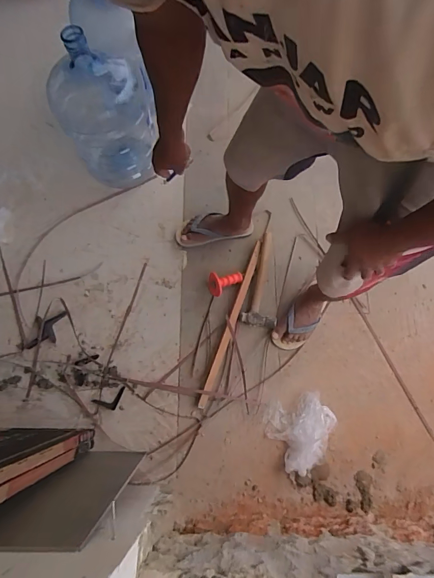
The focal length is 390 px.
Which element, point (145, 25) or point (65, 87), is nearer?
point (145, 25)

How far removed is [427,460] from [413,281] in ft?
1.90

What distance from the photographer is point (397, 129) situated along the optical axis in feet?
0.76

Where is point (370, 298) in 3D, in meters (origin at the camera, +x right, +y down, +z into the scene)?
(0.522, 0.032, 1.325)

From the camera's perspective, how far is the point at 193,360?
1.21 meters

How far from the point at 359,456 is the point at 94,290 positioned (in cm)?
97.9

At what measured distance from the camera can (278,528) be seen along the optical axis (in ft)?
3.33

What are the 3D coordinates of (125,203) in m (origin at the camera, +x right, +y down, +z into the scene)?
(-0.323, -0.302, 1.376)

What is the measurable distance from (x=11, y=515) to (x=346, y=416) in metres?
0.93

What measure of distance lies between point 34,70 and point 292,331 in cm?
192.7

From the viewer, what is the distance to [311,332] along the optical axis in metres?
1.26

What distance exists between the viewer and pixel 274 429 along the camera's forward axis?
116.4 cm

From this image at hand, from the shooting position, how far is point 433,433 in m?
1.22

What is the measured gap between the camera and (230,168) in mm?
863

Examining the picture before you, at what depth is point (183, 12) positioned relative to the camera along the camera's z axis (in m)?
0.51

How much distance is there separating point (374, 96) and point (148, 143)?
1276mm

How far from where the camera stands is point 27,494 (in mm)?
857

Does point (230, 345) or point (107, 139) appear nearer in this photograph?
point (230, 345)

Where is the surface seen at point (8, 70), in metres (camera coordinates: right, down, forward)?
(-1.050, -1.102, 1.968)

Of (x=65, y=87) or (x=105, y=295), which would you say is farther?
(x=105, y=295)

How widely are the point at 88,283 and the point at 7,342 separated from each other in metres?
0.31

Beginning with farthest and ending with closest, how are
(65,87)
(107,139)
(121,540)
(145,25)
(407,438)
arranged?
(107,139) > (407,438) > (65,87) > (121,540) > (145,25)

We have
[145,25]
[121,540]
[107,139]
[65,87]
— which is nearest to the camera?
[145,25]
